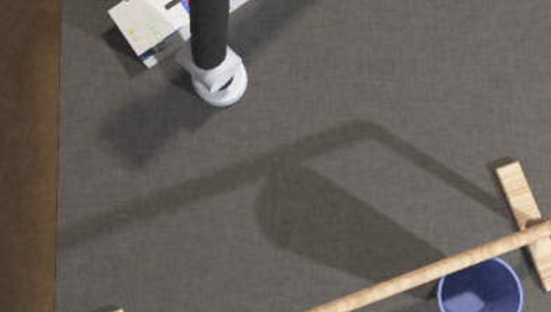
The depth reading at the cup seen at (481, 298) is 107.1 centimetres.
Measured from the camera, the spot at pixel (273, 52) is 115.3 centimetres away.
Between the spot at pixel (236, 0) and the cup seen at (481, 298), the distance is 47.6 centimetres.
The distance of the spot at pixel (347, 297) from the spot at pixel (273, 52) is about 35.6 centimetres.
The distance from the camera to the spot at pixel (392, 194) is 112.7 centimetres.
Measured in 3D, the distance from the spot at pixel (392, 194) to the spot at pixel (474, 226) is 10.8 centimetres.
